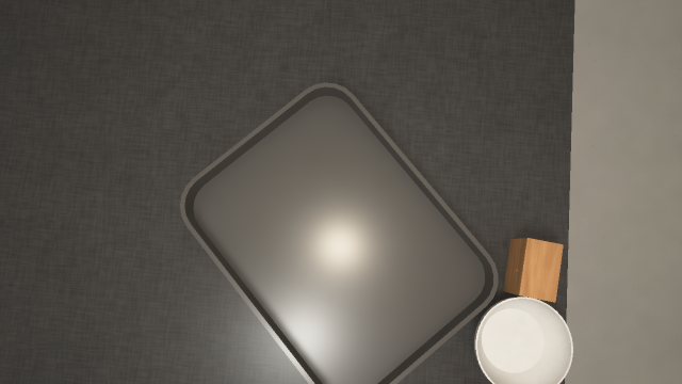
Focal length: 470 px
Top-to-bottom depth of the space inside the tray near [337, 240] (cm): 4
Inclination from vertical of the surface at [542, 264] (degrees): 90
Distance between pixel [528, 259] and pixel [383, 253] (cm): 21
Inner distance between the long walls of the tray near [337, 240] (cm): 30
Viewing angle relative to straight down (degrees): 7
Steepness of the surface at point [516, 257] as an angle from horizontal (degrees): 90
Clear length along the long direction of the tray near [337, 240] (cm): 40
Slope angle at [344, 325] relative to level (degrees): 0
